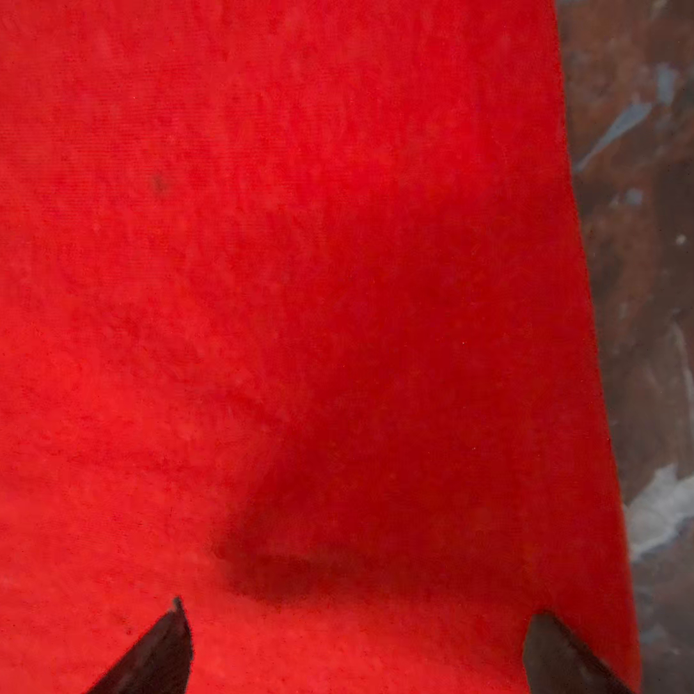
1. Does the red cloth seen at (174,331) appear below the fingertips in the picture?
no
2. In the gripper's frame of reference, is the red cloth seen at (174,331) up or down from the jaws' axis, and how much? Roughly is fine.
up: 5 centimetres
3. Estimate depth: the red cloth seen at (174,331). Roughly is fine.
10 centimetres
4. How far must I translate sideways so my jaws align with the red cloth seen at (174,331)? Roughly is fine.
left: 4 centimetres
